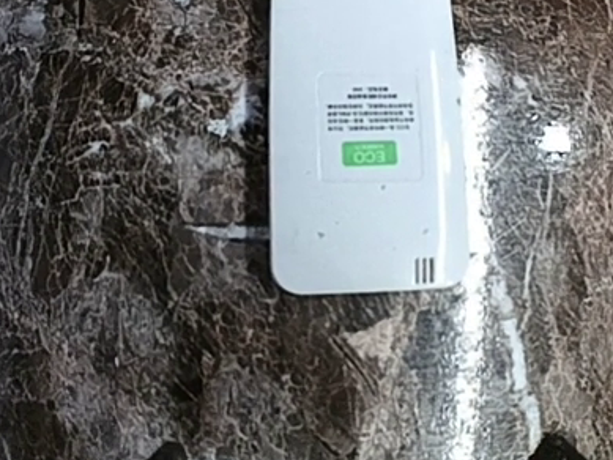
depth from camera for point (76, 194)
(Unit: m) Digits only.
0.156

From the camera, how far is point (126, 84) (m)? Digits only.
0.159

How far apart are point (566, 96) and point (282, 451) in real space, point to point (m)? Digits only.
0.149

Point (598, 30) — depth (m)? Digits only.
0.169

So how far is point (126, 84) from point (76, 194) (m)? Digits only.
0.037

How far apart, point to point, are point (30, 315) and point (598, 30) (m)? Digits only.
0.218

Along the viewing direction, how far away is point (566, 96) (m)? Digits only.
0.167

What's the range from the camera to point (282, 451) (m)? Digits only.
0.156

